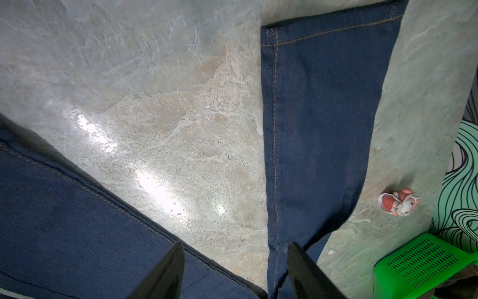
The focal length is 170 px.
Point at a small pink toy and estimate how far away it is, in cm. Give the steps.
Position in the image: (399, 203)
Edges: (396, 191), (402, 215)
Span in the image = sqrt((402 - 396)**2 + (215 - 191)**2) = 25 px
Physical span ~ 4.9 cm
Depth = focal length * physical span / span in the image = 170 * 4.9 / 25 = 33.3 cm
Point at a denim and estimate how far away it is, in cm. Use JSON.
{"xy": [326, 54], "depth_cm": 18.0}
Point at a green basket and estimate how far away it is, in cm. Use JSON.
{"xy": [427, 261], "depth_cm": 44.8}
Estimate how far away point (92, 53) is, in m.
0.130
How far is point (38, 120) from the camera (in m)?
0.139
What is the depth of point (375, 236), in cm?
42.6
